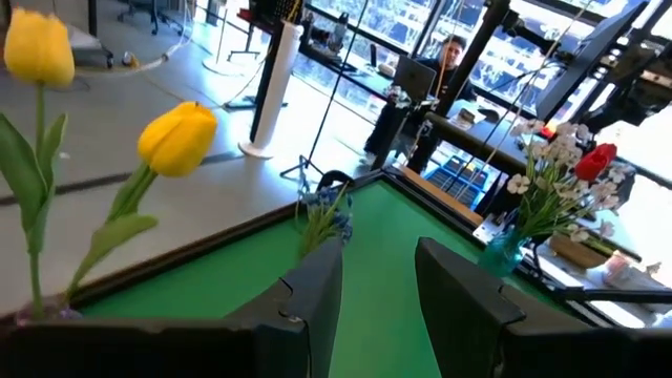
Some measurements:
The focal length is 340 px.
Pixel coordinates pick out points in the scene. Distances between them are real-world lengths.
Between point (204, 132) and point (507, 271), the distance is 17.2 cm.
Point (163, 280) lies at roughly 43.1 cm from the camera.
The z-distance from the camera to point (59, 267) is 126.3 cm.
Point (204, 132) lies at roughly 19.7 cm from the camera.
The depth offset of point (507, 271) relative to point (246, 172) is -213.3 cm.
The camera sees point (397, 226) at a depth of 78.1 cm.
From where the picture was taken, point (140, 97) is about 249.1 cm away.
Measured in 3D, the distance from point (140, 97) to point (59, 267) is 162.9 cm.
